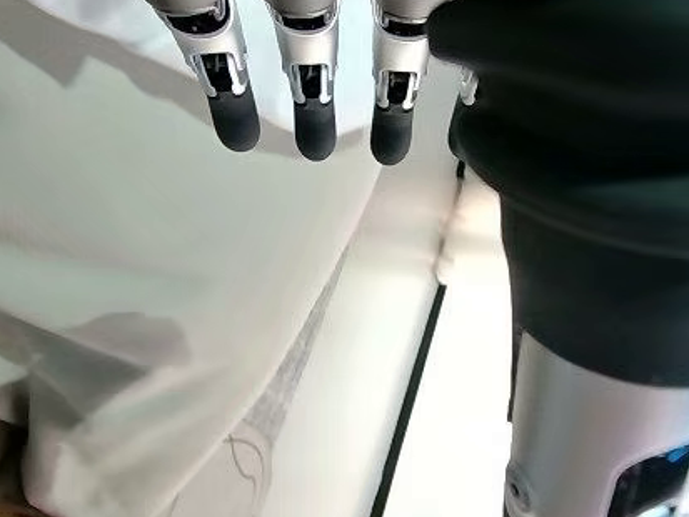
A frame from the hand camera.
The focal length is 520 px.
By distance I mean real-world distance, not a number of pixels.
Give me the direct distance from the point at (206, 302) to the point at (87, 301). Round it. Close to 0.07 m.
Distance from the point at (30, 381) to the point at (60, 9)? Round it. Close to 0.30 m.
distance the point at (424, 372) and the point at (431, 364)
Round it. Roughly 0.05 m in a straight line.
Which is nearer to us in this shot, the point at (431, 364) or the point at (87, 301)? The point at (87, 301) sits closer.
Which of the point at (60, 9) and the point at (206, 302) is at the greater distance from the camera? The point at (206, 302), by depth.
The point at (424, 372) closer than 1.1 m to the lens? No.
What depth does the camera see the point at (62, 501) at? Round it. The point at (62, 501) sits about 0.47 m away.
